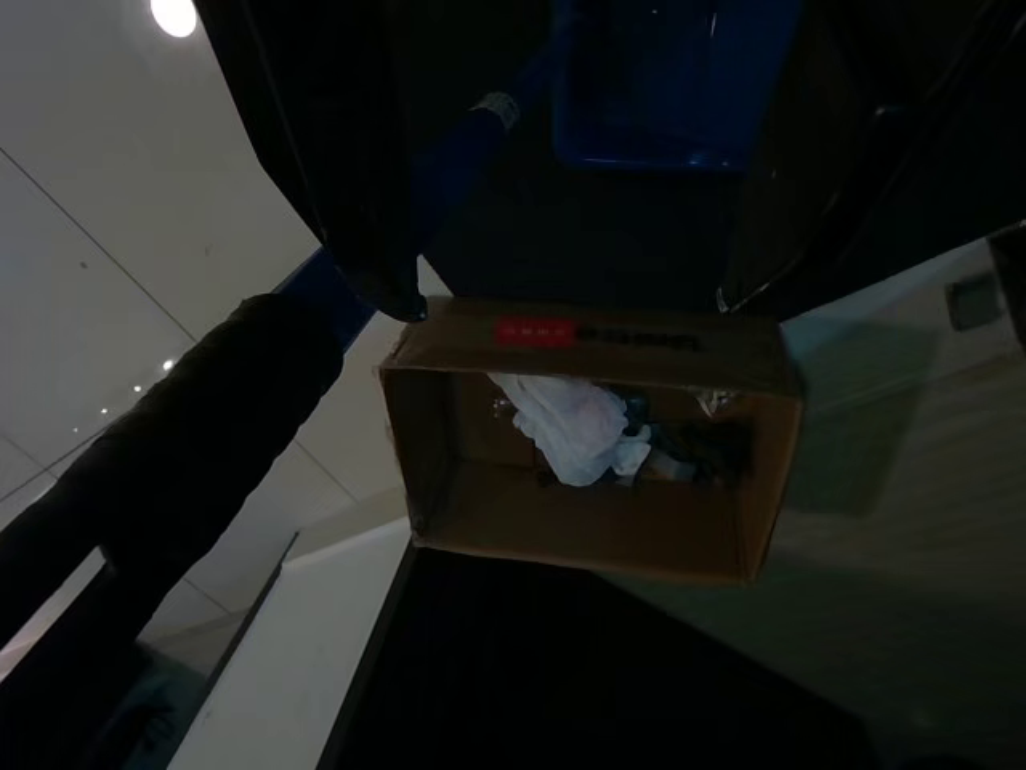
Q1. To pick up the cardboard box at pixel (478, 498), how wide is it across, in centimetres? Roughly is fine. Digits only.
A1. 30

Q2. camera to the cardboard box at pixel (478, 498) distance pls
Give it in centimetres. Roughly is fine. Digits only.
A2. 84

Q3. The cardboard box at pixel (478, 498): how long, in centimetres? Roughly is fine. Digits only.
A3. 42

